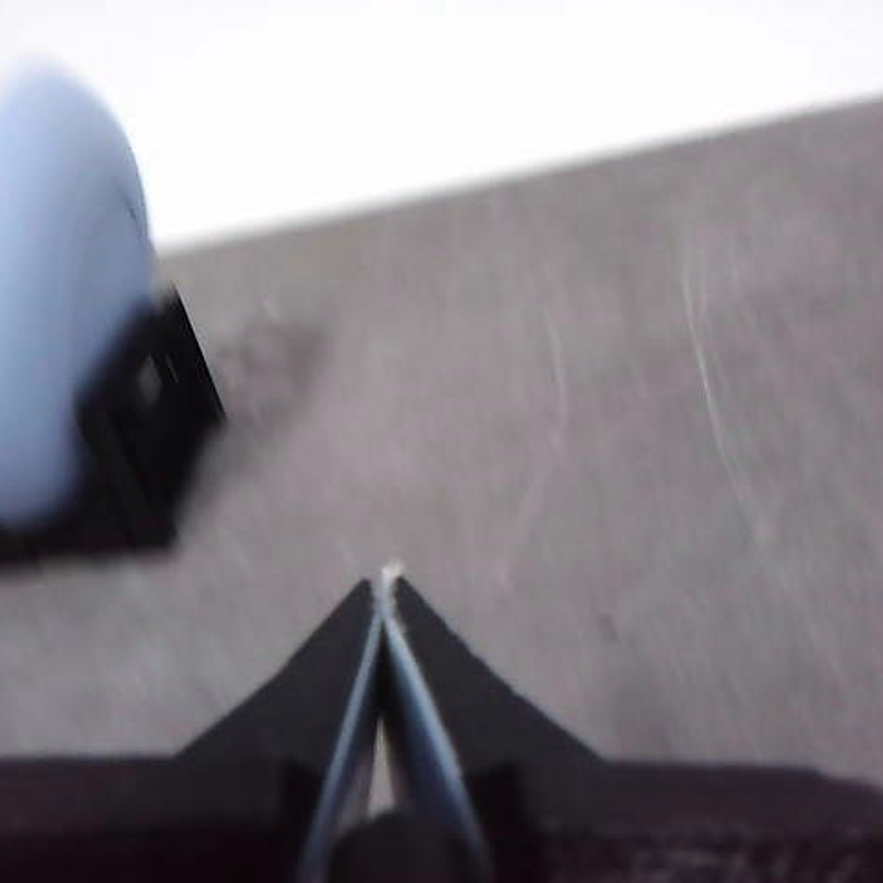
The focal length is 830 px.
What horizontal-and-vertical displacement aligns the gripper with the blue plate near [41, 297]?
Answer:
130 mm left; 8 mm up
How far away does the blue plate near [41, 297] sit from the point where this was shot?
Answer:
316 mm
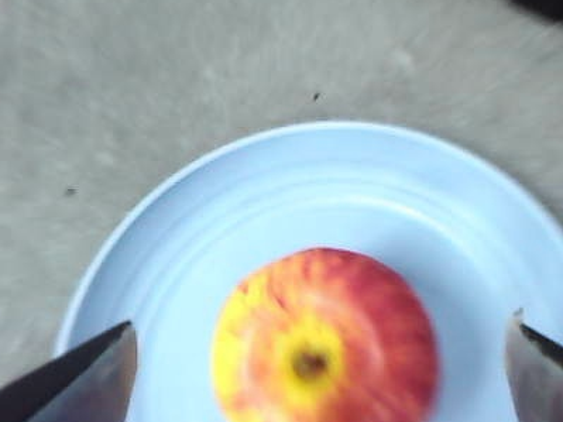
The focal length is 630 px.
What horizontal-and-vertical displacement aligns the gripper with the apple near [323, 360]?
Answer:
1 mm left; 28 mm down
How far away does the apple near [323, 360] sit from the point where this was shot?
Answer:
174 mm
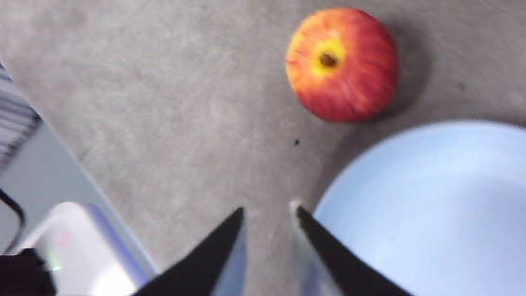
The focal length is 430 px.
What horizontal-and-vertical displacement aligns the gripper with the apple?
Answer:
44 mm right; 18 mm up
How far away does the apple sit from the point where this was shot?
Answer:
259 mm
